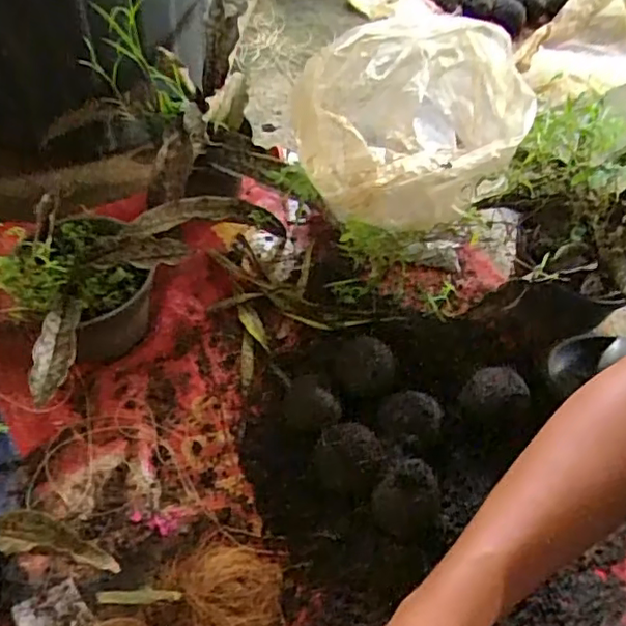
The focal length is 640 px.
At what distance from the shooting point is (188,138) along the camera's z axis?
0.714m

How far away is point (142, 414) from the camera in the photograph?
0.644m

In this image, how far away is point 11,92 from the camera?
76.3 cm

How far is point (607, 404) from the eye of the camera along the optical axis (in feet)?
1.278

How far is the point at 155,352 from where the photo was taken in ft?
2.275

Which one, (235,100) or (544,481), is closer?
(544,481)

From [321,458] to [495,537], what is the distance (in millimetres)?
262

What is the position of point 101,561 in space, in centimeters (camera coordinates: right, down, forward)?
(-13.8, 16.2, 42.6)

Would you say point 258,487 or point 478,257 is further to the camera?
point 478,257

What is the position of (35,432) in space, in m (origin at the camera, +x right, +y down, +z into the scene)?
(-0.261, 0.113, 0.615)

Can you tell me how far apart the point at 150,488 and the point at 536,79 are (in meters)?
0.846

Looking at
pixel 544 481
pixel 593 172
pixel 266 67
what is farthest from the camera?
pixel 266 67

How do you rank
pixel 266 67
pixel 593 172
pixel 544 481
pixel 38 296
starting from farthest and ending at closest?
pixel 266 67, pixel 593 172, pixel 38 296, pixel 544 481

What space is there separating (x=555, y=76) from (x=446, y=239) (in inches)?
20.44

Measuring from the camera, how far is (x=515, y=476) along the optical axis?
394 mm

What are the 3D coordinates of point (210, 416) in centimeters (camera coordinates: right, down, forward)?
(-10.3, 10.4, 65.2)

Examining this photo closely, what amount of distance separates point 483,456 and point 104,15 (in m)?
0.561

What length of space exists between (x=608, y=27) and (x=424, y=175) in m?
0.773

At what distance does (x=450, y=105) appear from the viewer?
75.6 cm

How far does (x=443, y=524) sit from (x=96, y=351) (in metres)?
0.388

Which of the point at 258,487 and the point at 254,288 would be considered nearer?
the point at 258,487

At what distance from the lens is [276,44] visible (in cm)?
107.9

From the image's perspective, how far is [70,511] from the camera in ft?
1.912
